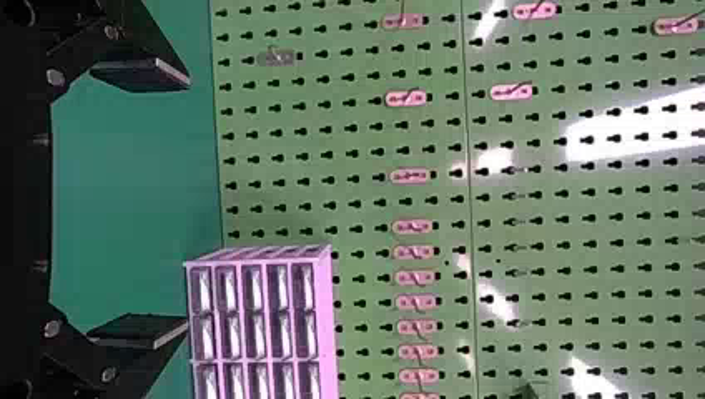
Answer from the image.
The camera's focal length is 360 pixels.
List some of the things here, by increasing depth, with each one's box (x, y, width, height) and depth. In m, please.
pink storage organizer: [185, 244, 154, 155]; 0.569 m
pink pegboard hook: [653, 10, 52, 27]; 0.657 m
pink pegboard hook: [491, 81, 43, 20]; 0.678 m
pink pegboard hook: [382, 13, 42, 17]; 0.679 m
green metal pegboard: [211, 0, 494, 399]; 0.684 m
pink pegboard hook: [386, 88, 41, 20]; 0.692 m
pink pegboard hook: [391, 168, 41, 17]; 0.701 m
pink pegboard hook: [392, 219, 42, 15]; 0.702 m
pink pegboard hook: [392, 244, 44, 17]; 0.703 m
pink pegboard hook: [396, 294, 41, 19]; 0.704 m
pink pegboard hook: [396, 271, 40, 15]; 0.707 m
pink pegboard hook: [397, 319, 42, 20]; 0.707 m
pink pegboard hook: [399, 369, 42, 15]; 0.712 m
pink pegboard hook: [399, 344, 40, 17]; 0.714 m

